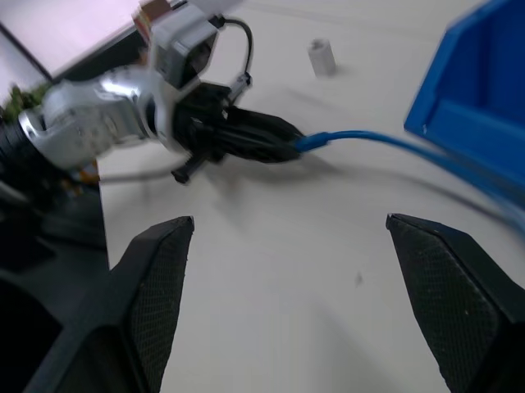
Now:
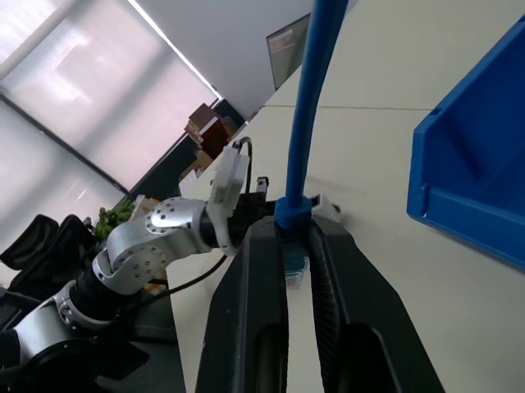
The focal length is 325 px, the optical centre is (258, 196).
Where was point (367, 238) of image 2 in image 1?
[339, 154]
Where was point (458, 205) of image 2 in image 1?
[470, 120]
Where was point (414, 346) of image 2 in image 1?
on the gripper
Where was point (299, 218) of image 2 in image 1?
on the gripper
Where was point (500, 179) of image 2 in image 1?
[498, 115]
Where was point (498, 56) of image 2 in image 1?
out of view
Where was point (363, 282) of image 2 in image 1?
on the gripper
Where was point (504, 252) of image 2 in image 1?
[507, 174]
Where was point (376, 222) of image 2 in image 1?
[352, 140]
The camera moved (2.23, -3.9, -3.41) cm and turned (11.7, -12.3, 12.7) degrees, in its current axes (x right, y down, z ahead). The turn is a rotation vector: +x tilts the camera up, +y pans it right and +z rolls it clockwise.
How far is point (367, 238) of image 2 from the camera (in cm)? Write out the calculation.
Same point in image 1: (339, 154)
Lens distortion: small
Without the rotation = (339, 154) rotated by (-11.7, 12.3, -12.7) degrees = (412, 194)
Disparity in x = 412 - 367 = 45 px
Pixels from centre = 412 - 258 = 154 px
Depth = (focal length × move right - pixels from centre × move ahead) / disparity = (325 × 2.23 - 154 × (-3.41)) / 45 = (724.75 - (-525.14)) / 45 = 1249.89 / 45 = 27.8 cm
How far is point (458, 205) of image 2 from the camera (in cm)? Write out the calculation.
Same point in image 1: (470, 120)
Lens distortion: small
Without the rotation = (470, 120) rotated by (-11.7, 12.3, -12.7) degrees = (554, 122)
Disparity in x = 554 - 458 = 96 px
Pixels from centre = 554 - 258 = 296 px
Depth = (focal length × move right - pixels from centre × move ahead) / disparity = (325 × 2.23 - 296 × (-3.41)) / 96 = (724.75 - (-1009.36)) / 96 = 1734.11 / 96 = 18.1 cm
